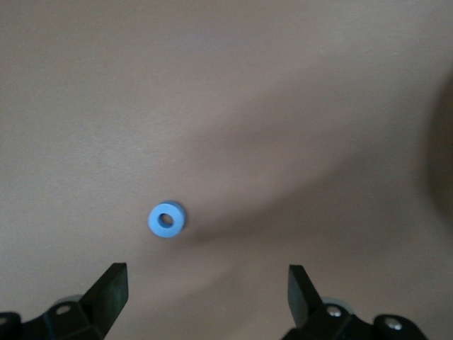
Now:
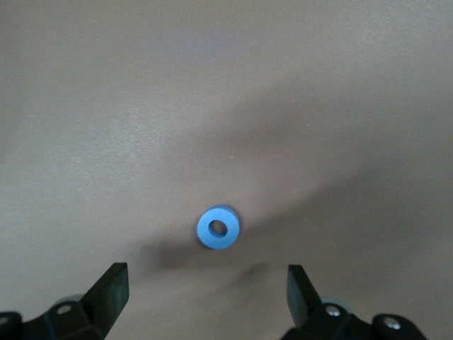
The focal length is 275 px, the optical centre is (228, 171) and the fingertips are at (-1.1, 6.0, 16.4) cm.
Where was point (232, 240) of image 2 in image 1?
[178, 229]
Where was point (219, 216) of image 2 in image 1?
[166, 210]
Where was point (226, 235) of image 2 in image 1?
[173, 226]
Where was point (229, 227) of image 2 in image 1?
[175, 218]
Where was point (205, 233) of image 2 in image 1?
[156, 225]
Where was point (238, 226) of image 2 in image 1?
[181, 217]
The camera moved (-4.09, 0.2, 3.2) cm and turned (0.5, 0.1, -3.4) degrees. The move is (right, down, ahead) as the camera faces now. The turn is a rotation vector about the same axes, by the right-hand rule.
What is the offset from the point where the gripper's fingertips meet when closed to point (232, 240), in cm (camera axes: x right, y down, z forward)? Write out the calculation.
Same point in image 1: (178, 229)
Lens distortion: small
With the camera's turn undone = (178, 229) rotated by (-0.5, -0.1, 3.4) degrees = (174, 228)
Disparity in x = 174 - 232 = -58 px
Pixels from centre = 174 - 228 = -54 px
Depth = (focal length * move right - pixels from centre * move ahead) / disparity = (275 * (-4.09) - (-54) * 3.2) / (-58) = (-1124.75 - (-172.8)) / (-58) = -951.95 / (-58) = 16.4 cm
Right of the camera = (x - centre x) * depth / focal length = (232 - 228) * 16.4 / 275 = 0.2 cm
Down from the camera = (y - centre y) * depth / focal length = (240 - 171) * 16.4 / 275 = 4.1 cm
Offset = (right, down, depth) - fingertips = (0.2, 4.1, 16.4) - (-1.1, 6.0, 16.4) = (1.3, -1.9, 0.0) cm
Would closing now pinch that exact spot? no
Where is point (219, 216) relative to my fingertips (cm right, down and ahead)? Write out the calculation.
Same point in image 1: (166, 210)
Lens distortion: small
With the camera's turn undone = (166, 210) rotated by (-0.5, -0.1, 3.4) degrees = (163, 209)
Disparity in x = 163 - 219 = -56 px
Pixels from centre = 163 - 228 = -65 px
Depth = (focal length * move right - pixels from centre * move ahead) / disparity = (275 * (-4.09) - (-65) * 3.2) / (-56) = (-1124.75 - (-208)) / (-56) = -916.75 / (-56) = 16.4 cm
Right of the camera = (x - centre x) * depth / focal length = (219 - 228) * 16.4 / 275 = -0.5 cm
Down from the camera = (y - centre y) * depth / focal length = (216 - 171) * 16.4 / 275 = 2.7 cm
Offset = (right, down, depth) - fingertips = (-0.5, 2.7, 16.4) - (-1.1, 6.0, 16.4) = (0.6, -3.3, 0.0) cm
Would closing now pinch that exact spot? no
